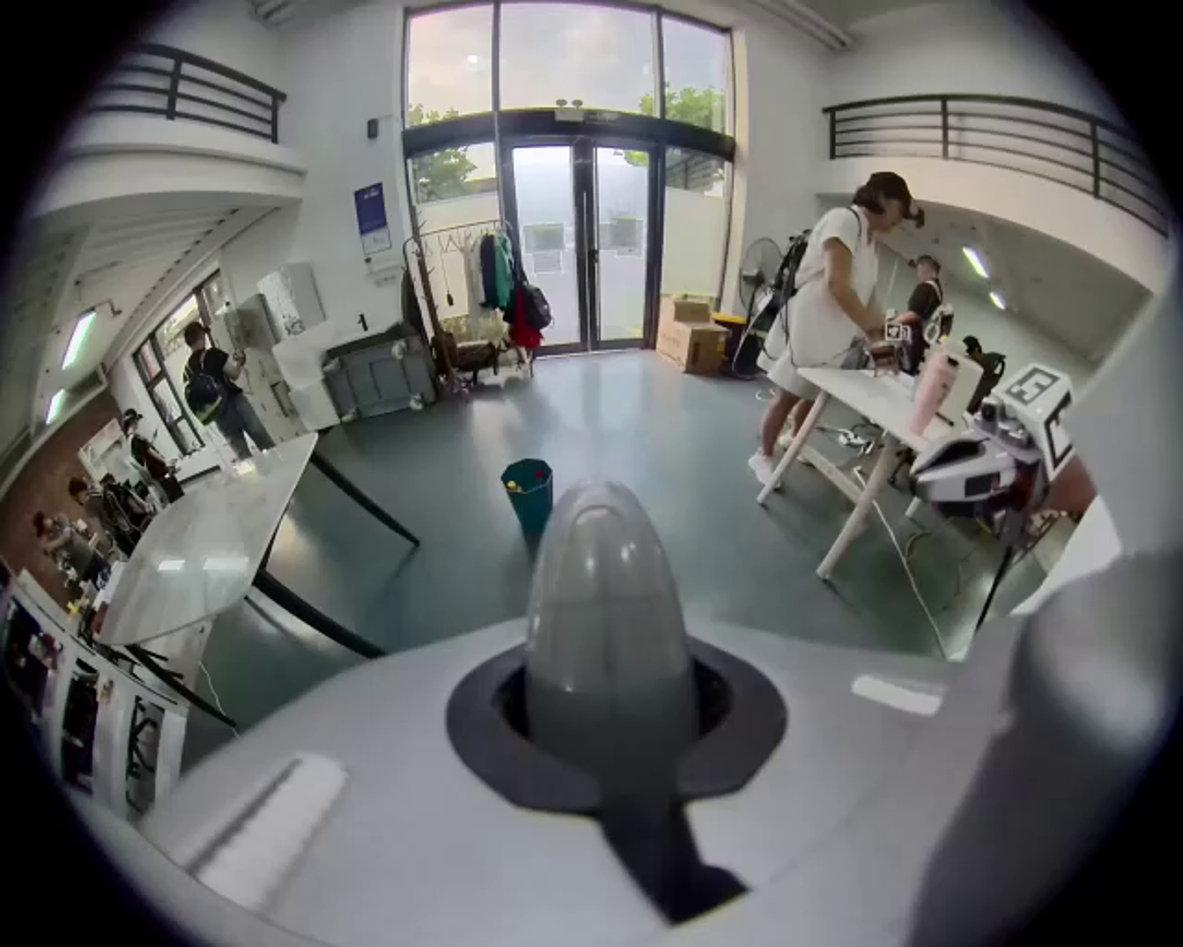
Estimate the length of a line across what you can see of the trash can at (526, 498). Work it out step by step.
Physical span ≈ 34.2 cm
Endpoints: (526, 459), (526, 533)
Span in pixels = 533 - 459 = 74 px
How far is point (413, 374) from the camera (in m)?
2.164
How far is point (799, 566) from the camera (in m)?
1.034
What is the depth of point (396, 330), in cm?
199.1
